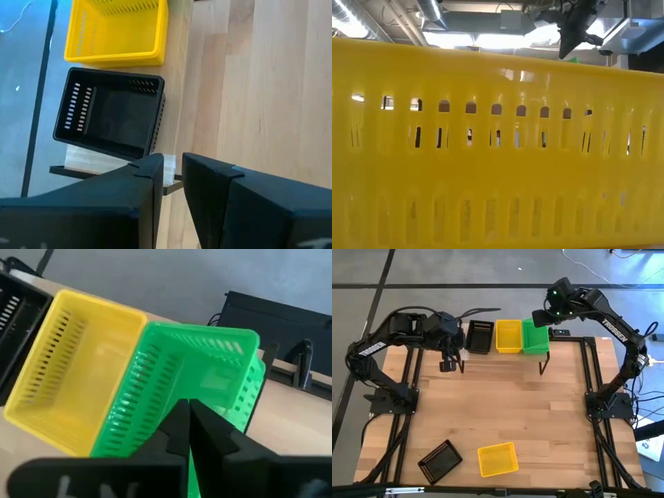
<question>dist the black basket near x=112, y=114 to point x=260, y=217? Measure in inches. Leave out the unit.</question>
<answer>13.4</answer>
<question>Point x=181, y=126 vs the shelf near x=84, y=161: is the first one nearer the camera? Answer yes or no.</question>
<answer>No.</answer>
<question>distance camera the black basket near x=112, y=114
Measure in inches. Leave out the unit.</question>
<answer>14.5</answer>
